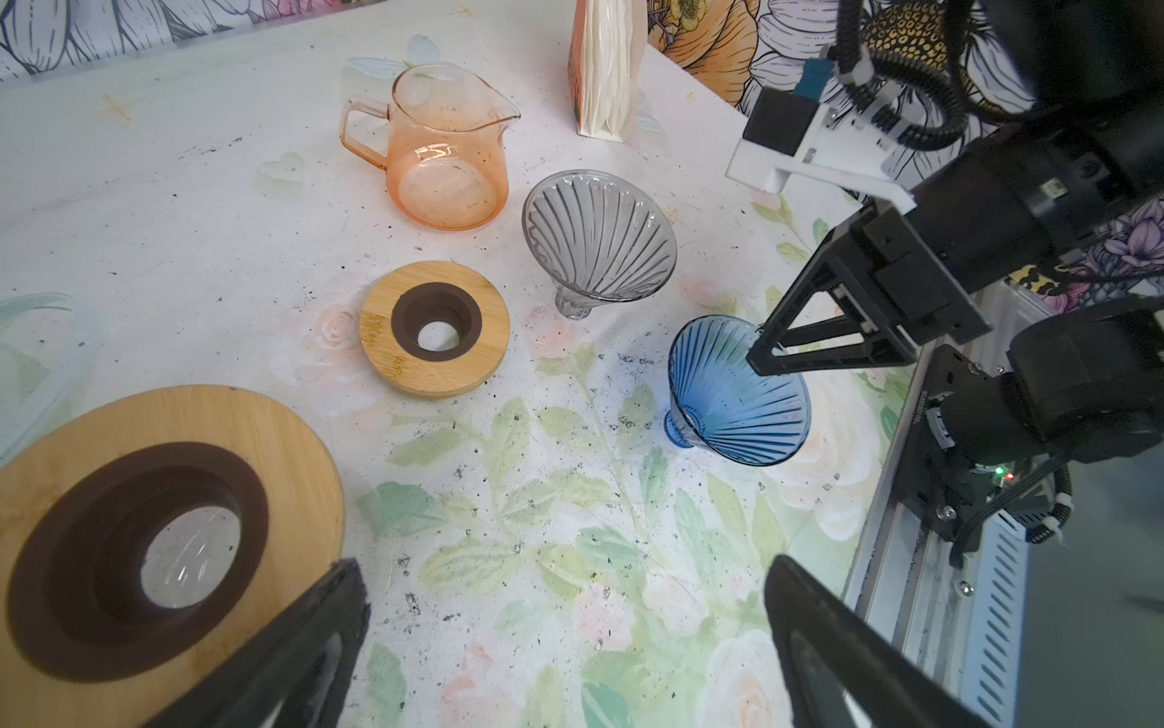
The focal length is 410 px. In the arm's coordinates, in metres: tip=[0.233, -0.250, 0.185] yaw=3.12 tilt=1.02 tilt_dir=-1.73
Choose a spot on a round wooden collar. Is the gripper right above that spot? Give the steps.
Round wooden collar: at (426, 292)
Going straight down, the gripper lands at: (502, 603)
Error right in the image ≈ -0.069 m
Error up in the image ≈ 0.180 m
Image right, in the arm's axes = (cos(yaw), sin(yaw)) = (cos(3.12), sin(3.12)) = (-1.000, 0.022)
Image up, in the arm's axes = (-sin(yaw), cos(yaw)) = (-0.022, -1.000)
Move = error right × image right + error up × image up = -0.069 × (-1.000, 0.022) + 0.180 × (-0.022, -1.000) = (0.065, -0.182) m
Goal = tip + move = (0.233, -0.250) + (0.065, -0.182) = (0.298, -0.432) m
Distance to move = √(0.065² + (-0.182)²) = 0.193 m
Lined up (within 0.02 m)? 0.193 ≥ 0.02, so no
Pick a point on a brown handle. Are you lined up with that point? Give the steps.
Brown handle: at (357, 147)
Going straight down, the gripper lands at: (502, 603)
Error right in the image ≈ -0.138 m
Error up in the image ≈ 0.294 m
Image right, in the arm's axes = (cos(yaw), sin(yaw)) = (cos(3.12), sin(3.12)) = (-1.000, 0.022)
Image up, in the arm's axes = (-sin(yaw), cos(yaw)) = (-0.022, -1.000)
Move = error right × image right + error up × image up = -0.138 × (-1.000, 0.022) + 0.294 × (-0.022, -1.000) = (0.132, -0.297) m
Goal = tip + move = (0.233, -0.250) + (0.132, -0.297) = (0.365, -0.547) m
Distance to move = √(0.132² + (-0.297)²) = 0.325 m
Lined up (within 0.02 m)? 0.325 ≥ 0.02, so no
